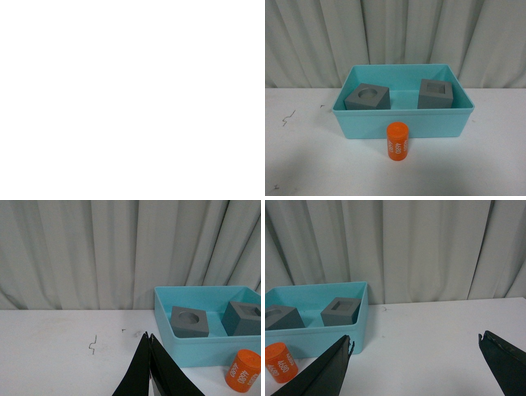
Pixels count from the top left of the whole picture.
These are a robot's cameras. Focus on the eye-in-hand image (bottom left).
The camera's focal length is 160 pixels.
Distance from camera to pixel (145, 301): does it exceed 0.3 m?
yes
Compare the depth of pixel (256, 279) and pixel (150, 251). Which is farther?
pixel (256, 279)
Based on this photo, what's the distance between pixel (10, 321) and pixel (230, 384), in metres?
0.644 m
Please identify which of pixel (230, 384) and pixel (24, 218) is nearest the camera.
pixel (230, 384)
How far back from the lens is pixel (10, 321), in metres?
0.527 m
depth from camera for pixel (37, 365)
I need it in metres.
0.387 m
